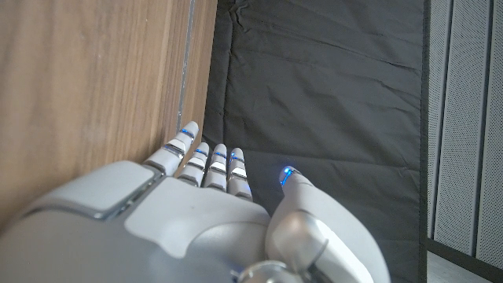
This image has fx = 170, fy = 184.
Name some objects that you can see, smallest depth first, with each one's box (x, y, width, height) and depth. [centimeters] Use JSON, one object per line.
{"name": "brown wooden panel", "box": [0, 0, 190, 226], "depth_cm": 8.1}
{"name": "brown wooden panel", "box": [181, 0, 37, 153], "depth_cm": 33.7}
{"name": "black fabric sheet", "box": [203, 0, 221, 282], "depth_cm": 59.2}
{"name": "grey perforated metal panel", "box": [428, 0, 23, 237], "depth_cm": 116.0}

